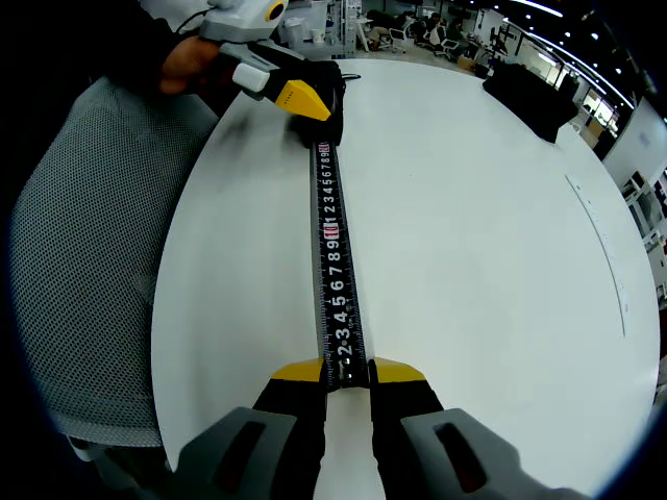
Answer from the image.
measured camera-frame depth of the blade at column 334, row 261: 140 mm
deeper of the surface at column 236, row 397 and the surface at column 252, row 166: The surface at column 252, row 166
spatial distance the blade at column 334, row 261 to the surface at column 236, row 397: 115 mm
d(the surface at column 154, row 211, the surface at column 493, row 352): 352 mm
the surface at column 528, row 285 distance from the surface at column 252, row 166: 289 mm
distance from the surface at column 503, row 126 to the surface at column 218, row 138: 462 mm
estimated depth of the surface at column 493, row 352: 121 mm
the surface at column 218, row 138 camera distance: 238 mm
